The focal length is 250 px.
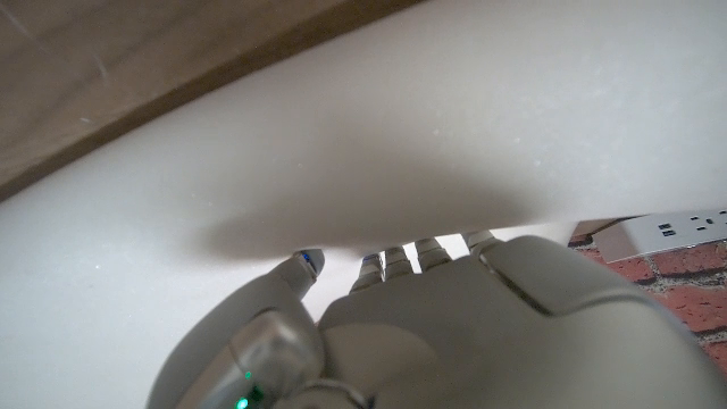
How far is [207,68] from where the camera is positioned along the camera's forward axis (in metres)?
0.069

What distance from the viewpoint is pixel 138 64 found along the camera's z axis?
0.221ft

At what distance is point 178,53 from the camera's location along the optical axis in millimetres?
66

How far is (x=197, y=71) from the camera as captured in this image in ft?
0.228

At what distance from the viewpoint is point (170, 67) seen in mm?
68

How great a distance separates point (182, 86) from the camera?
7.1cm
